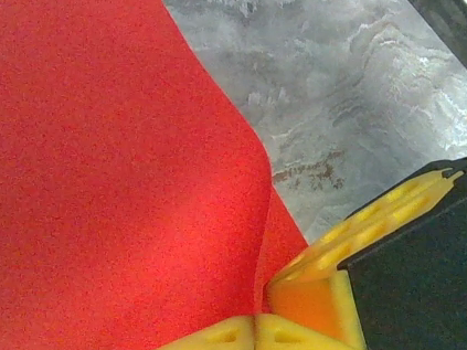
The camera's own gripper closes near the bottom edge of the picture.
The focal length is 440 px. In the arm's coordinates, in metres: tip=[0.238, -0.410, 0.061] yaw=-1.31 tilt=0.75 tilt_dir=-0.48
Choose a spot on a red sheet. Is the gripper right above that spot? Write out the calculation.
Red sheet: pixel (87, 212)
Where the gripper would land: (177, 304)
Offset right in the picture ≈ -0.027 m
Offset up in the picture ≈ 0.027 m
Picture right, in the arm's axes = (cos(yaw), sin(yaw)) = (cos(-1.31), sin(-1.31)) = (0.258, -0.966)
Picture up, in the arm's axes = (-sin(yaw), cos(yaw)) = (0.966, 0.258)
Move = offset right × picture right + offset up × picture up = -0.027 × (0.258, -0.966) + 0.027 × (0.966, 0.258) = (0.019, 0.033) m
Target = tip + move = (0.238, -0.410) + (0.019, 0.033) = (0.257, -0.377) m
Distance to move = √(0.019² + 0.033²) = 0.038 m
Lined up (within 0.02 m)? 0.038 ≥ 0.02, so no
